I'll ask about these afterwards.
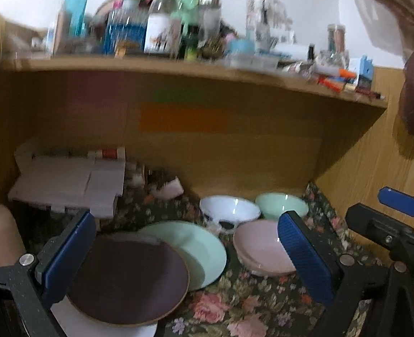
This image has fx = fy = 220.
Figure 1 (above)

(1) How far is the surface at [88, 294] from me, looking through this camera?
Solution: 26.9 cm.
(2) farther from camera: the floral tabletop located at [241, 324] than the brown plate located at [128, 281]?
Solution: Nope.
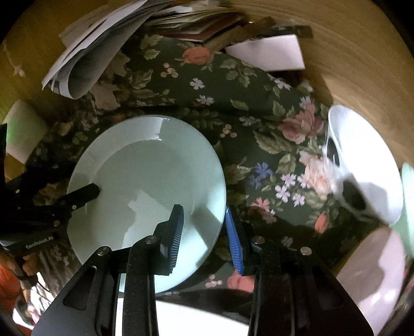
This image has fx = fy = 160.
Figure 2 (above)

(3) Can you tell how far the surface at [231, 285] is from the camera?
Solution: 10.4 cm.
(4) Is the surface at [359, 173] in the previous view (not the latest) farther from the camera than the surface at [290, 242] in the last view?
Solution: Yep.
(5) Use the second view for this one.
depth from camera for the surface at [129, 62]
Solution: 10.8 cm.
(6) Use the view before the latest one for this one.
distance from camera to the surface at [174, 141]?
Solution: 51.2 cm.
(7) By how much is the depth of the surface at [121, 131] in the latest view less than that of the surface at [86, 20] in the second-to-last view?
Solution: 14.8 cm.
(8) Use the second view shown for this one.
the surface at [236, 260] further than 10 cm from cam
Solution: Nope.
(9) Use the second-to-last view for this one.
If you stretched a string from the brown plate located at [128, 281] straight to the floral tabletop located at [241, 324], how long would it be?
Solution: 19.3 cm.
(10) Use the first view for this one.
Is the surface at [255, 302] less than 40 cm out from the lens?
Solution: Yep.
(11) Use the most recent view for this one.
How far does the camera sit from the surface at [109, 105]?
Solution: 16.6 cm.
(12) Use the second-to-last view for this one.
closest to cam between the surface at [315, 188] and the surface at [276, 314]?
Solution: The surface at [276, 314].
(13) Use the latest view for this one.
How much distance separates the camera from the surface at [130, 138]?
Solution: 15.5 cm.
